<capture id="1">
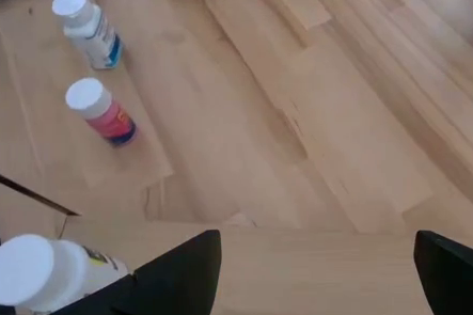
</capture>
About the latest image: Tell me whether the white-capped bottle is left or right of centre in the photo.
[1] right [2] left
2
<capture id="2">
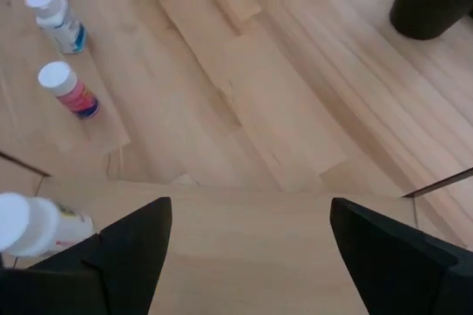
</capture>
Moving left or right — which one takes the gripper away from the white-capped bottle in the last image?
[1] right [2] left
1
